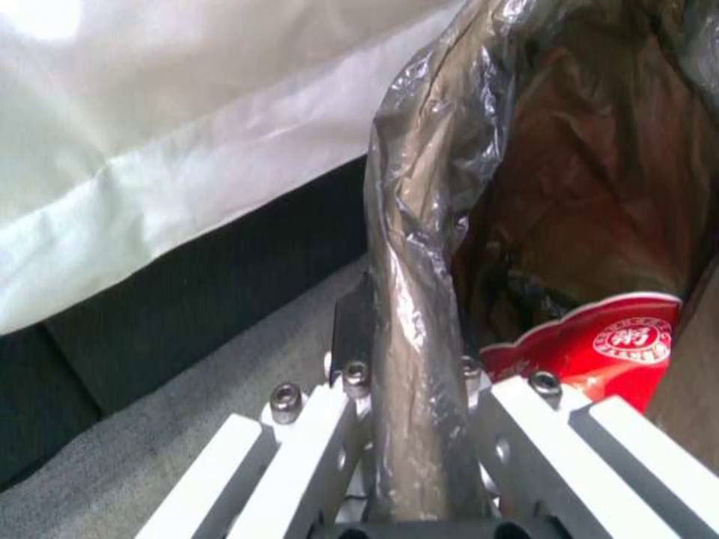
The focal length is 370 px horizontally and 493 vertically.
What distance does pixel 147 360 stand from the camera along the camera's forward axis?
0.654ft

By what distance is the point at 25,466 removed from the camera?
0.18 metres

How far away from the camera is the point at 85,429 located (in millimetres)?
194

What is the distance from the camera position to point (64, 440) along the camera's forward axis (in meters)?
0.19

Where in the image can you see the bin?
(599, 345)

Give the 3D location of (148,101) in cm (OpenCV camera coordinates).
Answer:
(-6.5, -3.9, 11.1)

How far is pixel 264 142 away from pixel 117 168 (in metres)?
0.05

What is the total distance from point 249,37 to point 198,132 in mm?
30

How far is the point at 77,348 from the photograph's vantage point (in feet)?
0.56

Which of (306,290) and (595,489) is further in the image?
(306,290)

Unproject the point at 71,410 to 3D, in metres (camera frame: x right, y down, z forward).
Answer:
(-0.147, 0.053, 0.185)

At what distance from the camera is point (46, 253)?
111 mm

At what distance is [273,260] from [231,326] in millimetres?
41

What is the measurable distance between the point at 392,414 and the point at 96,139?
0.10 m

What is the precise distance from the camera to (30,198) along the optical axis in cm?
10.3

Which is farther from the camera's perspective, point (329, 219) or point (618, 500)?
point (329, 219)

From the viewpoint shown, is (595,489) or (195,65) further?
(195,65)

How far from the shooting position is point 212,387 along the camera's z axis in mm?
221
